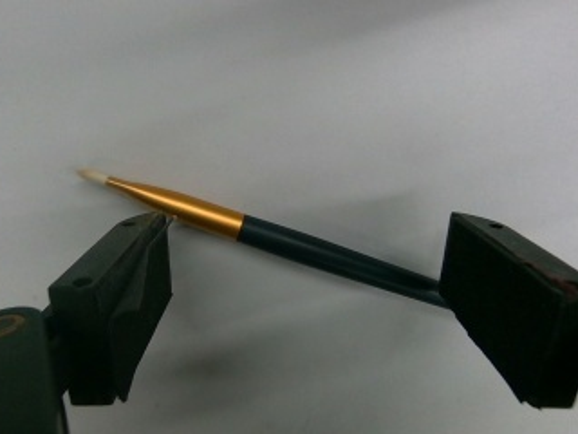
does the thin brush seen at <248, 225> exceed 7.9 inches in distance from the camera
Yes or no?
no
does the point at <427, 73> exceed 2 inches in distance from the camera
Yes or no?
yes
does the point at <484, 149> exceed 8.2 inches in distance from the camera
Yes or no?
no
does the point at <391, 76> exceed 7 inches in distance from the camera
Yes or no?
no
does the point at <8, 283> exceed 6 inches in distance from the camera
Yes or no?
no
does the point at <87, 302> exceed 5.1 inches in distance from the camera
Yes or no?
no
